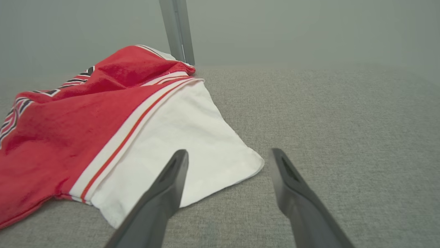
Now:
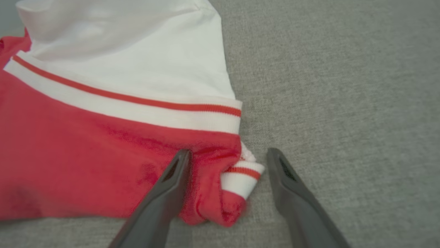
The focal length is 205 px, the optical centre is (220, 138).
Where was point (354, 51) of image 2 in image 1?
[346, 150]
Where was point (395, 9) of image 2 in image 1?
[373, 124]
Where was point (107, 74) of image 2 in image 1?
[179, 136]
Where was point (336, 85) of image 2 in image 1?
[335, 171]
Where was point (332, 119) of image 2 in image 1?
[333, 194]
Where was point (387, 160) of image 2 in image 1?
[366, 225]
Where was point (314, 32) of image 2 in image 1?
[320, 132]
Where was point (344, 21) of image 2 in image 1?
[339, 127]
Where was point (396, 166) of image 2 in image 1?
[372, 229]
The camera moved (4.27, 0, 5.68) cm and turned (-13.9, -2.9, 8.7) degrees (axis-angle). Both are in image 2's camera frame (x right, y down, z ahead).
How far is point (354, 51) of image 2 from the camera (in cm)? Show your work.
Match in image 1: (346, 150)
Lens distortion: small
Corrected for the turn = (346, 150) rotated by (13.9, 2.9, -8.7) degrees = (361, 78)
Shift in y = 78 − 51 = 27 px
Pixels from centre = 78 − 138 = -60 px
Depth = (focal length × move down − pixels from centre × move ahead) / shift = (205 × 0 − (-60) × 5.68) / 27 = (0 − (-340.8)) / 27 = 340.8 / 27 = 12.6 cm
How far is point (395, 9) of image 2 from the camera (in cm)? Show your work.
Match in image 1: (373, 124)
Lens distortion: too large to triangulate
Estimated depth ≈ 13.8 cm
